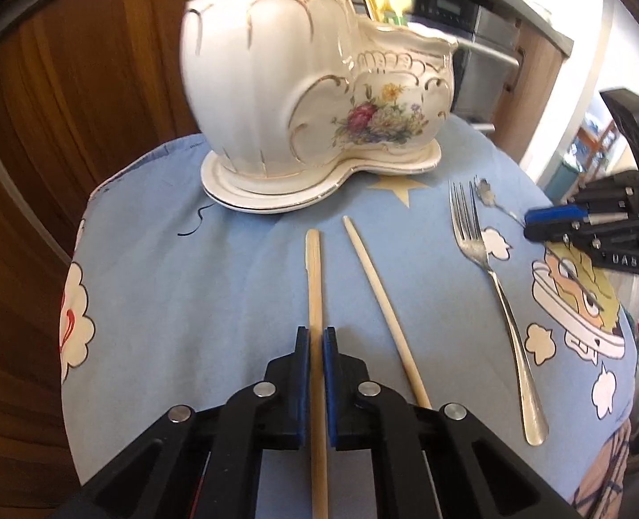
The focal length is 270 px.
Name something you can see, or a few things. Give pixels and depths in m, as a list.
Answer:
- ceramic holder (281,92): 0.097 m

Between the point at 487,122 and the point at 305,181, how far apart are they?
0.76 metres

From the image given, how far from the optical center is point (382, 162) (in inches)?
6.93

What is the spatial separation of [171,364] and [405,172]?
7.18 inches

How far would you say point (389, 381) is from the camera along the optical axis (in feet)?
0.37

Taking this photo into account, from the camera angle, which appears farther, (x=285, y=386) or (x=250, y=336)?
(x=250, y=336)

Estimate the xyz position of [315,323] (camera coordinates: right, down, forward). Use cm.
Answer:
(-0.2, 3.0, 12.7)

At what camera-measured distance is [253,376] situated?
0.11m

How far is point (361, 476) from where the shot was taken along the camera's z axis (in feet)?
0.29

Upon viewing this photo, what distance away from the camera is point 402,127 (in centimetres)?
14.7

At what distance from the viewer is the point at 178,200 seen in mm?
166

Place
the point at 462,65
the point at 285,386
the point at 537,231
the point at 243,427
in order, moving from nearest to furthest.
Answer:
1. the point at 243,427
2. the point at 285,386
3. the point at 537,231
4. the point at 462,65

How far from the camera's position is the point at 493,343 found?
0.413ft

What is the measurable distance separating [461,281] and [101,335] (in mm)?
214

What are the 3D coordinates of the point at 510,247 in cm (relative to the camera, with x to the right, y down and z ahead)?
(14.3, -1.1, 16.9)

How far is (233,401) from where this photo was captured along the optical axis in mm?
69

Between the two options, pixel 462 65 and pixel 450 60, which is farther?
pixel 462 65

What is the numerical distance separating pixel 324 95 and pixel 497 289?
0.486ft
